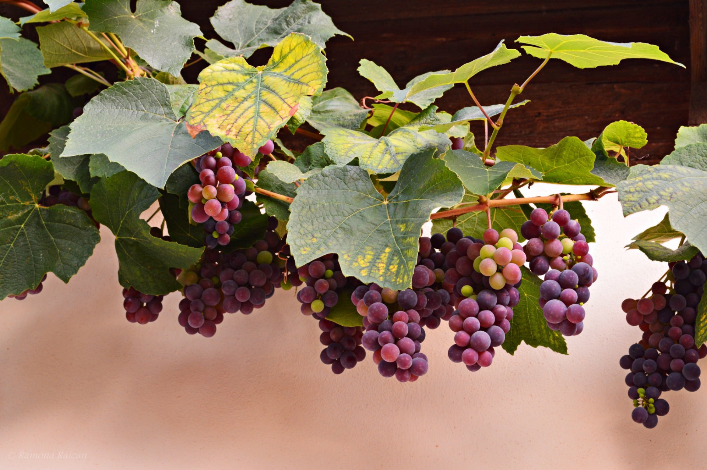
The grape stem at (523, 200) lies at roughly 79.1 centimeters from the camera.
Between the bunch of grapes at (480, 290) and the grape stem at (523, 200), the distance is 10.9 centimeters.
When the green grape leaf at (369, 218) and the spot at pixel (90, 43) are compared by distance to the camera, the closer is the green grape leaf at (369, 218).
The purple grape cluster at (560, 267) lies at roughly 73.7 centimeters from the camera.
